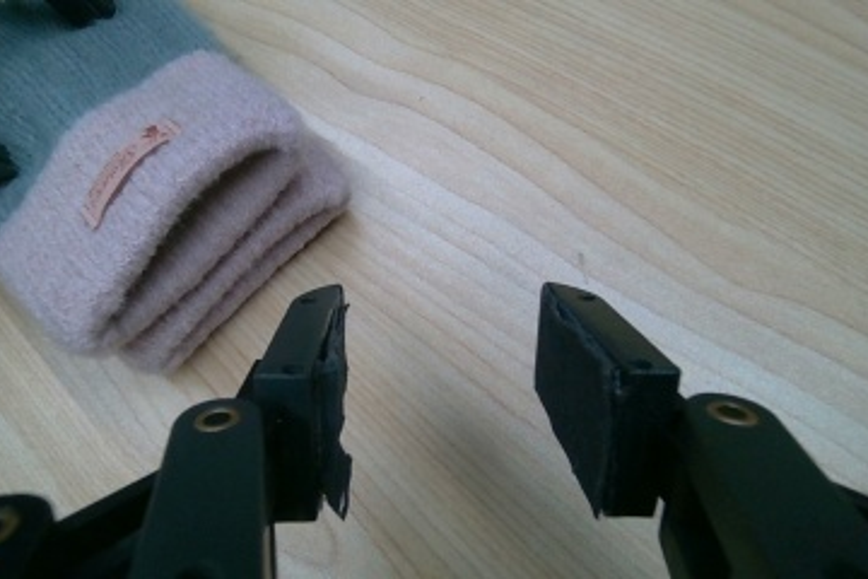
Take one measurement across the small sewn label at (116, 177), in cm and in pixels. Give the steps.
True span ≈ 2.9 cm
Edge pixels: (85, 215), (165, 121)
Span in the image = sqrt((165 - 85)^2 + (215 - 121)^2) = 123 px
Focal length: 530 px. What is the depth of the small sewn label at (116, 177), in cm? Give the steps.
Depth = focal length * true span / span in the image = 530 * 2.9 / 123 = 12.5 cm
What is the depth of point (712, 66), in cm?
17.7
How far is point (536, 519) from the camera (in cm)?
12.9
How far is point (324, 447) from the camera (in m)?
0.07
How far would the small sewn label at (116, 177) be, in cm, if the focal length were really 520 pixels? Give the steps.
Depth = focal length * true span / span in the image = 520 * 2.9 / 123 = 12.3 cm
